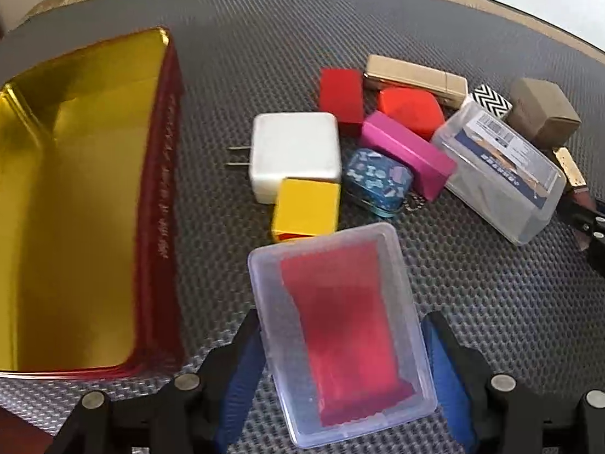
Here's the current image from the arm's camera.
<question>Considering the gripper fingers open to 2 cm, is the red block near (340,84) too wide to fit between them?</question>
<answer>Yes</answer>
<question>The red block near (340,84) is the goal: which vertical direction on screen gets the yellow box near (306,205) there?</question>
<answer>Up</answer>
